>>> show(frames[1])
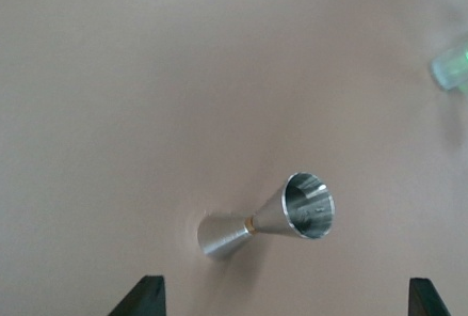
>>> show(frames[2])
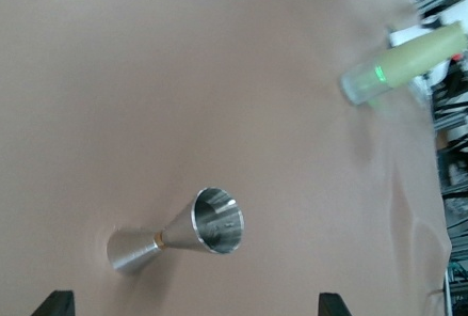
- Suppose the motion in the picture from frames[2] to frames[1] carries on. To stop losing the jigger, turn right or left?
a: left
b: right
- b
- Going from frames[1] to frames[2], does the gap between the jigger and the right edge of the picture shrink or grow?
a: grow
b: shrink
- a
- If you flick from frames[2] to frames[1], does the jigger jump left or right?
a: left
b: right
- b
